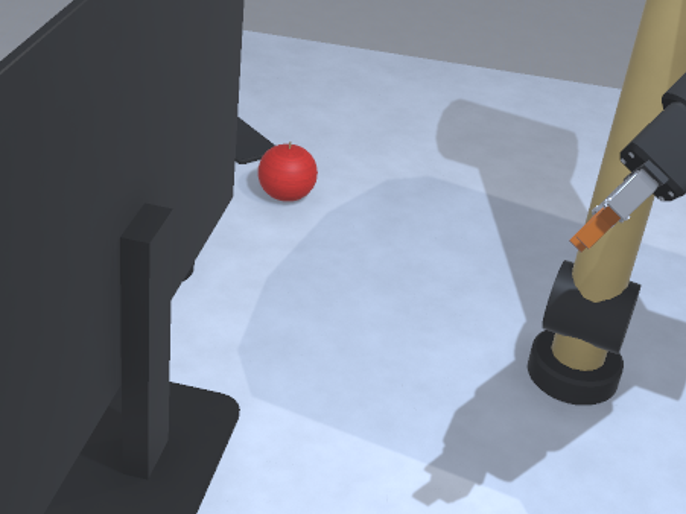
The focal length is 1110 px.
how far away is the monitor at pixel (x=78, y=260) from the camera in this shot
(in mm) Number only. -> 824
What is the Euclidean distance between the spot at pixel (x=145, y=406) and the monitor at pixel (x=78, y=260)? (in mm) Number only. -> 220
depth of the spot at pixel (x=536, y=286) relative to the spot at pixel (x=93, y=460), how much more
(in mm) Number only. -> 323
